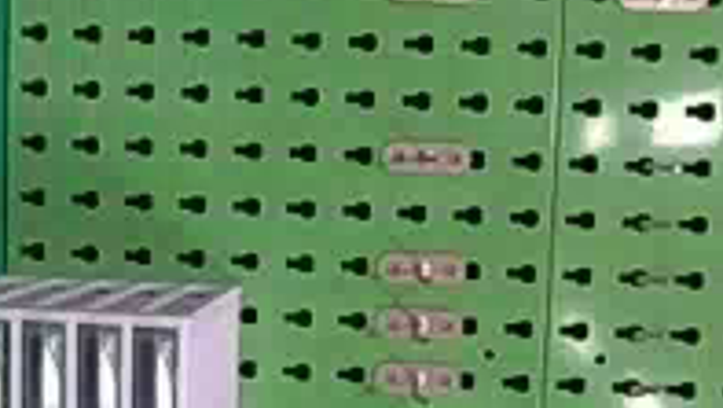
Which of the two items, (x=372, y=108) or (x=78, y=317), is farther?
(x=372, y=108)

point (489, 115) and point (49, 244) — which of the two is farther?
point (49, 244)

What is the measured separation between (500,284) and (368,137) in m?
0.178

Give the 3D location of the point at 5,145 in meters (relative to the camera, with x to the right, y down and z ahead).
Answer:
(-0.326, -0.054, 0.743)

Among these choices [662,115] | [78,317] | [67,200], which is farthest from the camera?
[67,200]

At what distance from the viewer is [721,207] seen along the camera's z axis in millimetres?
685

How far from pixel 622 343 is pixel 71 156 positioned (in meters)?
0.529

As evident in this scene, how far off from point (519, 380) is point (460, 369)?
0.064 m

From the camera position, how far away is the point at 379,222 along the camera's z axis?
716 mm

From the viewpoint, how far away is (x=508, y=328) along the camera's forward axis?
739 millimetres

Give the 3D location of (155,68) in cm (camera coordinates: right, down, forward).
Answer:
(-18.5, -12.3, 72.8)

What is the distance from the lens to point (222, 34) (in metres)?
0.720

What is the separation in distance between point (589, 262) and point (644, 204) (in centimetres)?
7.1

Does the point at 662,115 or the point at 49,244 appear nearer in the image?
the point at 662,115

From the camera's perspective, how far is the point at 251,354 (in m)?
0.736

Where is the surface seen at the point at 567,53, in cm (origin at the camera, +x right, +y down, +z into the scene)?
(18.2, -13.3, 69.0)

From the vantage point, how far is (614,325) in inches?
27.58

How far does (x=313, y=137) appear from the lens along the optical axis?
2.353 feet

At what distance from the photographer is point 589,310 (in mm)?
703

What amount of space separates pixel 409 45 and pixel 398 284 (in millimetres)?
219

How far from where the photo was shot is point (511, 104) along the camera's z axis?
27.46 inches

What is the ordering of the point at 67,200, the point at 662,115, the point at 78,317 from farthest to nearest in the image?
1. the point at 67,200
2. the point at 662,115
3. the point at 78,317

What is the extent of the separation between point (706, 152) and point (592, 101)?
11.0 centimetres
